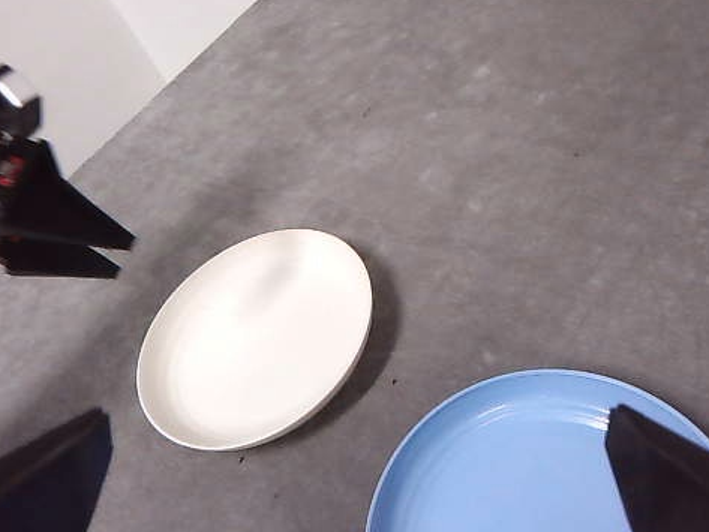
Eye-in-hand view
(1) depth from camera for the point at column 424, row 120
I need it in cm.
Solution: Roughly 64.5 centimeters from the viewpoint.
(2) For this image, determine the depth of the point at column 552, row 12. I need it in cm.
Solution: That's 67.8 centimeters.
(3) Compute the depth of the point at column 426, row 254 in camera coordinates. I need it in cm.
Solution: About 53.7 centimeters from the camera.
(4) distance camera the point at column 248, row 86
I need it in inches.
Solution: Roughly 31.8 inches.
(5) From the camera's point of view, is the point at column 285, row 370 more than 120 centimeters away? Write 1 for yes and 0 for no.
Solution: 0
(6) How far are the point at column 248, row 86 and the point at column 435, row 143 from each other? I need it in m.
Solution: I get 0.294 meters.
